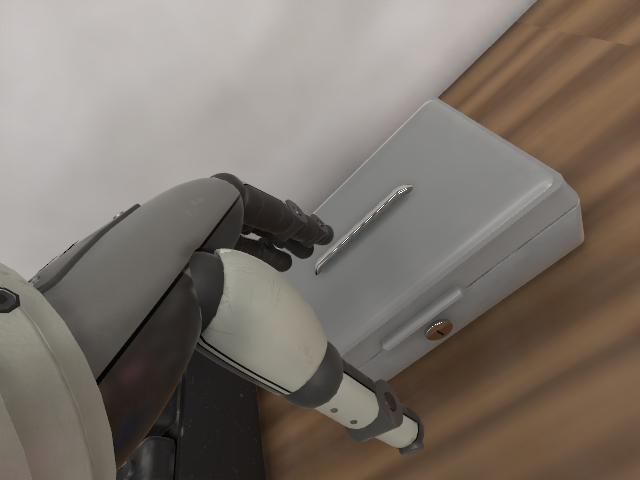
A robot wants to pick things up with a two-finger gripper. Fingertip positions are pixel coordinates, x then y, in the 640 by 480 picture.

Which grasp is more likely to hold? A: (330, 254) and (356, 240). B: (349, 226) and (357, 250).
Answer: B

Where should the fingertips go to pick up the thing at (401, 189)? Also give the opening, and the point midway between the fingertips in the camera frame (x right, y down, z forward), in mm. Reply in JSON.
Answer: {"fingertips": [[354, 221], [366, 242]], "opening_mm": 30, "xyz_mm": [34, -7, 297]}

